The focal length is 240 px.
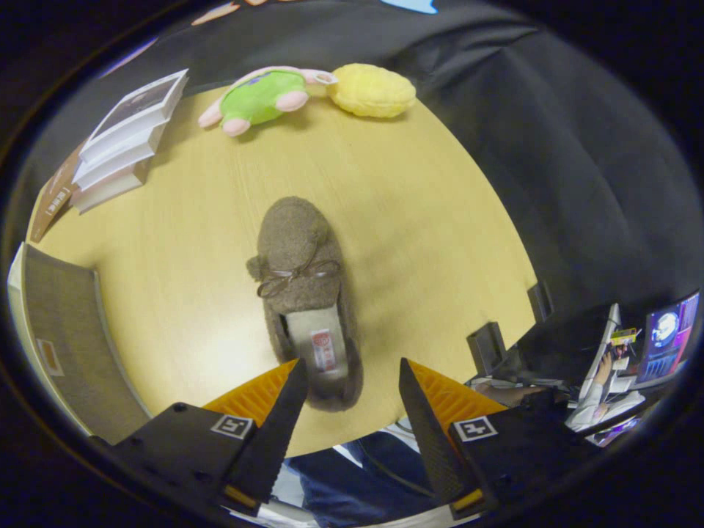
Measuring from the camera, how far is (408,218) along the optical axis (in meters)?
0.325

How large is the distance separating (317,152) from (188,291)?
0.281 metres

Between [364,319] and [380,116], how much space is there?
410 mm

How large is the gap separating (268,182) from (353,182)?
0.391ft

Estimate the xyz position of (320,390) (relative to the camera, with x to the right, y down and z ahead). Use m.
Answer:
(-0.027, 0.118, 0.170)

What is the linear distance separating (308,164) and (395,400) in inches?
15.01

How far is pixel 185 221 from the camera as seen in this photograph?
252mm

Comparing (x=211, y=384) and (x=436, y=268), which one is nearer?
(x=211, y=384)

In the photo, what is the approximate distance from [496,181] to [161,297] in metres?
1.111

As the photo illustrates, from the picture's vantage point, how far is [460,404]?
0.272 feet

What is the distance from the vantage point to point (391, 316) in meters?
0.279

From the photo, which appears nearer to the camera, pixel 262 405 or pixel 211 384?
pixel 262 405

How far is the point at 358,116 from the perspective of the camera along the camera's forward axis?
37.5 centimetres

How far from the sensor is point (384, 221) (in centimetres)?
31.5

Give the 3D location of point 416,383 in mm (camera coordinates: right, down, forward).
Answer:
(34, 73, 110)

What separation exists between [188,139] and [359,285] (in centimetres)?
40.3

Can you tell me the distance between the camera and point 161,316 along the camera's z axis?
212 millimetres

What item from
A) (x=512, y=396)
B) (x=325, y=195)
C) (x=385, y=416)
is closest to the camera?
(x=385, y=416)

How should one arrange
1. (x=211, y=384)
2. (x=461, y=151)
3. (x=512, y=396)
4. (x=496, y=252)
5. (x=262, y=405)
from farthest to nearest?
(x=512, y=396) → (x=461, y=151) → (x=496, y=252) → (x=211, y=384) → (x=262, y=405)

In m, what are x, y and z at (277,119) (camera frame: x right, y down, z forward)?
(-0.134, -0.292, 0.334)

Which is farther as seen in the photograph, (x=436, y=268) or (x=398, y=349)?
(x=436, y=268)

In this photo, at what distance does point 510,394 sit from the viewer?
0.733 meters

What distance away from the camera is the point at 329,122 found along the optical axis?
1.165 ft
